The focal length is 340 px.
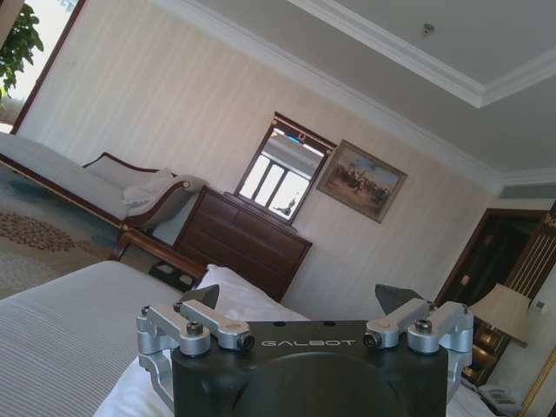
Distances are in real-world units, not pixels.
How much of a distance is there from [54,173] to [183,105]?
4.632ft

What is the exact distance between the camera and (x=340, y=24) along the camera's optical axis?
2621 mm

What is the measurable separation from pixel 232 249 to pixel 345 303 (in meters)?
1.43

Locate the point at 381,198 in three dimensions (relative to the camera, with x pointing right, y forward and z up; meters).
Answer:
(1.103, 3.717, 0.160)

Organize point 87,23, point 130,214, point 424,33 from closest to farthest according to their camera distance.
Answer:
point 424,33, point 130,214, point 87,23

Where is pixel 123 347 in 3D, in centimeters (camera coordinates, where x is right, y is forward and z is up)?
(-48.8, 106.2, -41.8)

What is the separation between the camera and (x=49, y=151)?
11.066 feet

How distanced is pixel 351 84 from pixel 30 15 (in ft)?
13.65

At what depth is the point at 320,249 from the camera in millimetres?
3727

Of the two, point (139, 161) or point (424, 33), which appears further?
point (139, 161)

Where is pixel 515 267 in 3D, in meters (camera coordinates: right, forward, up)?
(1.999, 2.886, -0.457)

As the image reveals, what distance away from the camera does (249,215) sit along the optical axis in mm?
3221

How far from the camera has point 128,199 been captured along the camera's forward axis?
3.09 meters

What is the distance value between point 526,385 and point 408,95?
7.927 feet

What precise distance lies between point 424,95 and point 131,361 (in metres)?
2.96

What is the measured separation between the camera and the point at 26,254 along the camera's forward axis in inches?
84.30

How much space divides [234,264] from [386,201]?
1767 millimetres

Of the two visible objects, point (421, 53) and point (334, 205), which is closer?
point (421, 53)

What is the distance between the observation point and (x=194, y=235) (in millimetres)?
3216

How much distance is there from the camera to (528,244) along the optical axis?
2873 mm

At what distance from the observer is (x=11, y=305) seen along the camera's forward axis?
3.198ft

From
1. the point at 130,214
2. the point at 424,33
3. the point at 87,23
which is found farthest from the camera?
the point at 87,23

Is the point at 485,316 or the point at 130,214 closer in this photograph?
the point at 485,316
